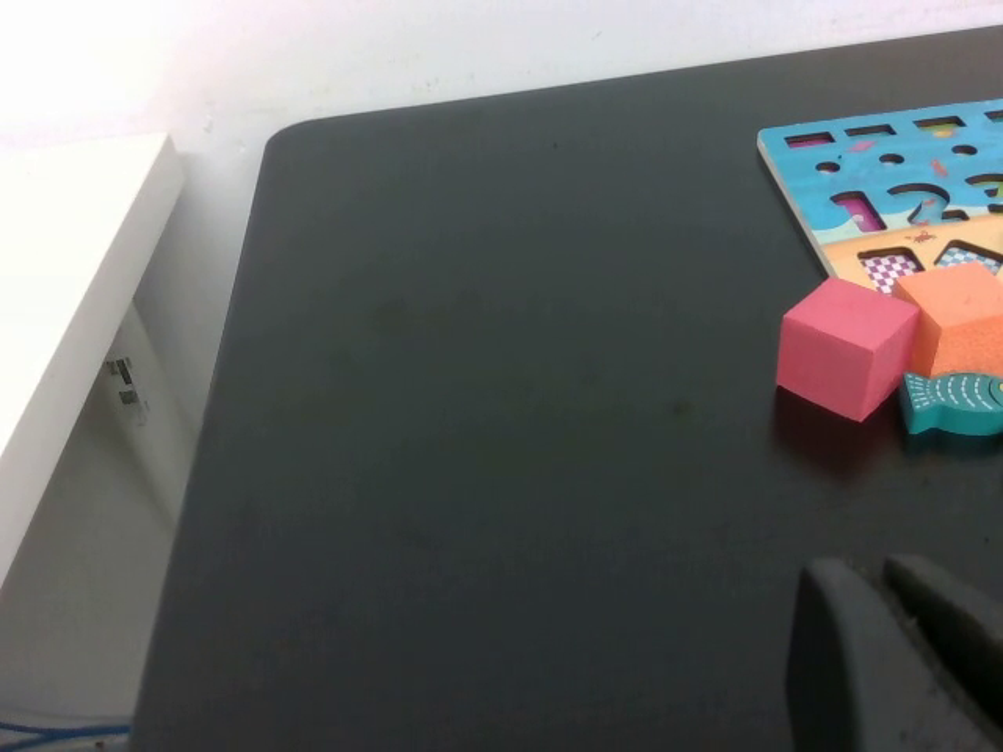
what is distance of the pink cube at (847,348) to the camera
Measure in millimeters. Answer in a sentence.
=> The z-distance from the camera to the pink cube at (847,348) is 347 millimeters.
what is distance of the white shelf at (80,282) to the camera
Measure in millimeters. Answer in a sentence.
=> The z-distance from the camera to the white shelf at (80,282) is 496 millimeters.
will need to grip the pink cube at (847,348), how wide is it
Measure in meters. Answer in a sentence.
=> To fit around the pink cube at (847,348), the fingers should spread 0.050 meters.
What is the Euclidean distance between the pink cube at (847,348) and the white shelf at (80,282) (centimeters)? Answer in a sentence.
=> Measured point to point, the pink cube at (847,348) and the white shelf at (80,282) are 37.6 centimeters apart.
